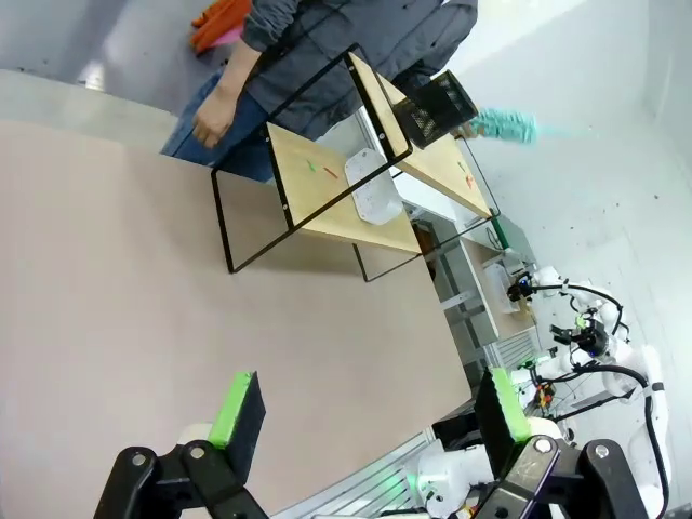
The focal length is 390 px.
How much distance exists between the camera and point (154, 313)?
493 mm

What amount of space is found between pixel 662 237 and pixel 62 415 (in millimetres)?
3771

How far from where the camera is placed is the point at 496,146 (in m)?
2.939

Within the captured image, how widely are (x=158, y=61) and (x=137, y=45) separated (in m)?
0.150

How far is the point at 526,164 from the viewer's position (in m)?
3.337

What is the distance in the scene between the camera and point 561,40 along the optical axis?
1.825 metres

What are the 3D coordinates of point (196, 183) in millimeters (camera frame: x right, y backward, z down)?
(-266, -652, -145)

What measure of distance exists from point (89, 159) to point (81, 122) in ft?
3.654

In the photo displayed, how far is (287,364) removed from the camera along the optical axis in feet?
2.106

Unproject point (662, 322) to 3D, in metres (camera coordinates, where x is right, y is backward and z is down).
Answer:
(2.644, -2.493, 0.481)

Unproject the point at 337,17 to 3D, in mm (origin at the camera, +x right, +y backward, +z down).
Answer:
(-16, -639, -467)

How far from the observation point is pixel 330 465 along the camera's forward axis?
0.609 metres

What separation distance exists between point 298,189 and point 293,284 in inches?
8.43

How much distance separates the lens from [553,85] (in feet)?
7.389

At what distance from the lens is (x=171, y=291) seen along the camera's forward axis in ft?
1.737

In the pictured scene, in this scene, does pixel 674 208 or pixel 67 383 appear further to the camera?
pixel 674 208

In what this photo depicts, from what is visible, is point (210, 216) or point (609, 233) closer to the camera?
point (210, 216)

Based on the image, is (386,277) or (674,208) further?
(674,208)

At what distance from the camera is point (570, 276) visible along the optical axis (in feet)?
10.038

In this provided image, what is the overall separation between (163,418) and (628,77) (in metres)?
3.486

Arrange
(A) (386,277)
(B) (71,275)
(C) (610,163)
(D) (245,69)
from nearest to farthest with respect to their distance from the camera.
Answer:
(B) (71,275), (D) (245,69), (A) (386,277), (C) (610,163)

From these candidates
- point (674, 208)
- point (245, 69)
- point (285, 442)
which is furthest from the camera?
point (674, 208)

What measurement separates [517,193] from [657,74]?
5.819 ft
